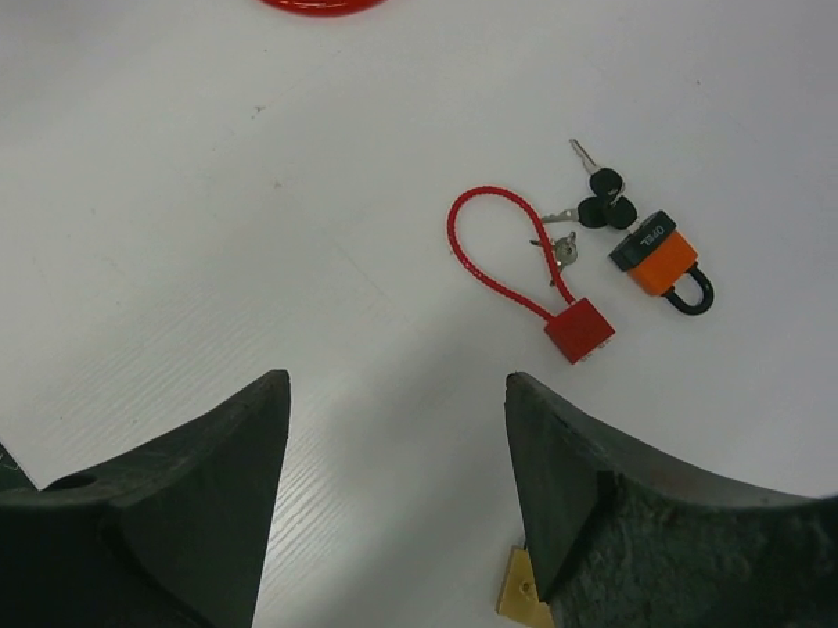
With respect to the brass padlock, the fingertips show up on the left side of the frame.
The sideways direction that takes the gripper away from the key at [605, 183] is left.
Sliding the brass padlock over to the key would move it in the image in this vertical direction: up.
